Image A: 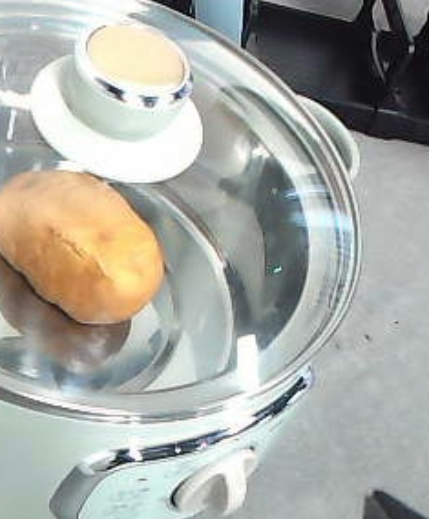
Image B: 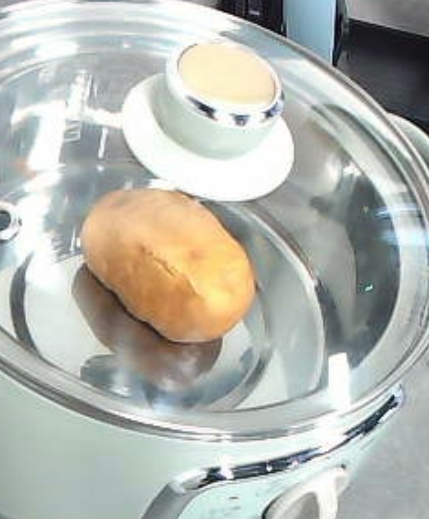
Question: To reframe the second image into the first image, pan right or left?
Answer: right

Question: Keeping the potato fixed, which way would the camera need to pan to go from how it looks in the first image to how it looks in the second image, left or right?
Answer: left

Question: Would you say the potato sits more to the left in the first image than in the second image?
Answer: yes

